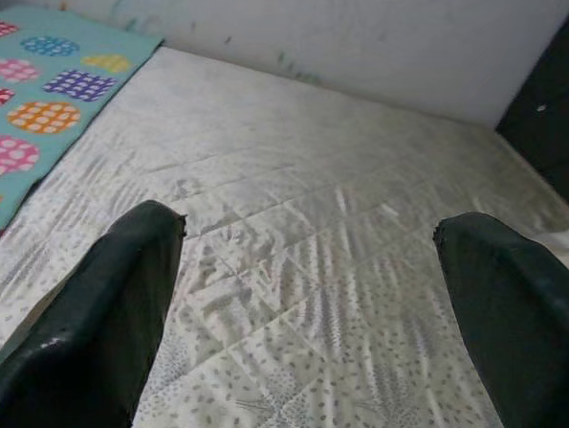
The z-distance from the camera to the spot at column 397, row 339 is 566 millimetres.
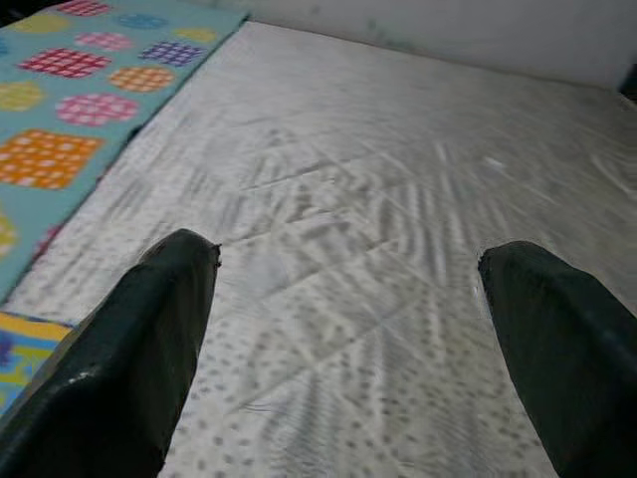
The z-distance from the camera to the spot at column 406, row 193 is 655 millimetres.
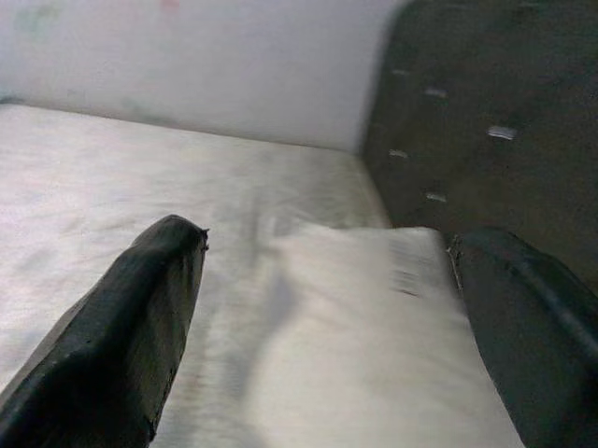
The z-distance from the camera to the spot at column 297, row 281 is 518 millimetres.
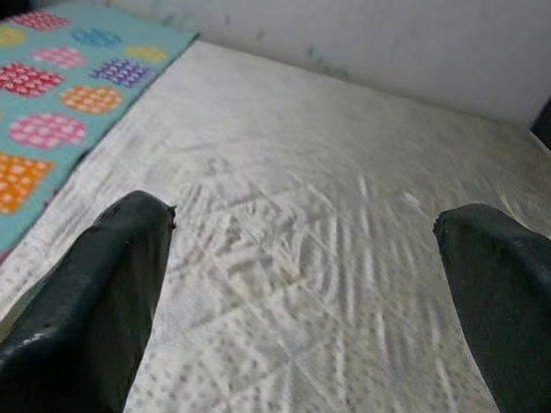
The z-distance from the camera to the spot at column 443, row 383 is 531 millimetres.
